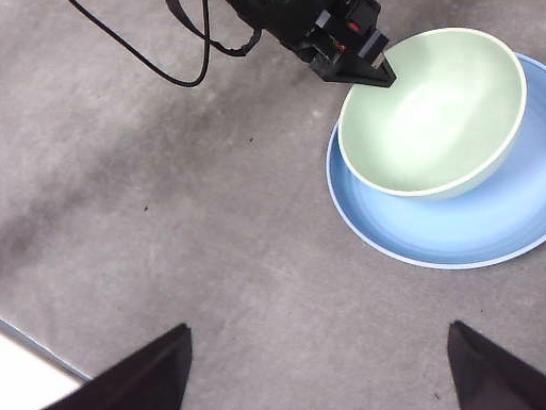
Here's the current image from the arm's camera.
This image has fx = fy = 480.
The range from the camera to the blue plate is 14.2 inches.
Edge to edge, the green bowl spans 5.3 inches.
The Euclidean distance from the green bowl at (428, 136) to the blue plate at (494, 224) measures 3.5 inches.
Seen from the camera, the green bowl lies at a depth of 15.5 inches.
